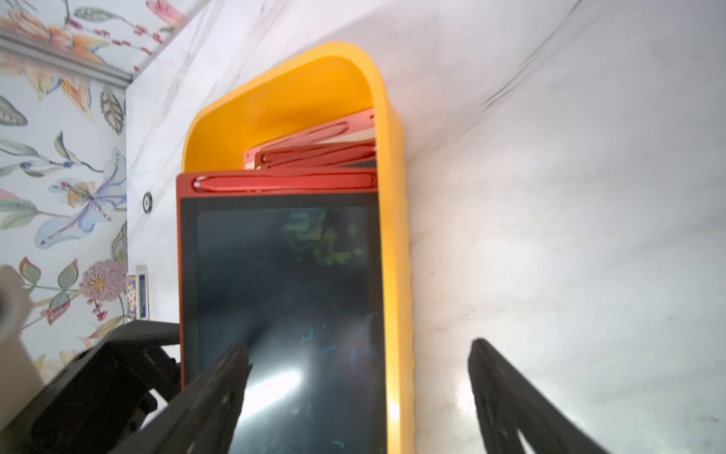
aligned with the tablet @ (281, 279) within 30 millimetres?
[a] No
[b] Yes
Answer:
[a]
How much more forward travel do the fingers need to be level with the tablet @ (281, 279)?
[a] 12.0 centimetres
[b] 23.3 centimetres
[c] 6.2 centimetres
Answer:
[c]
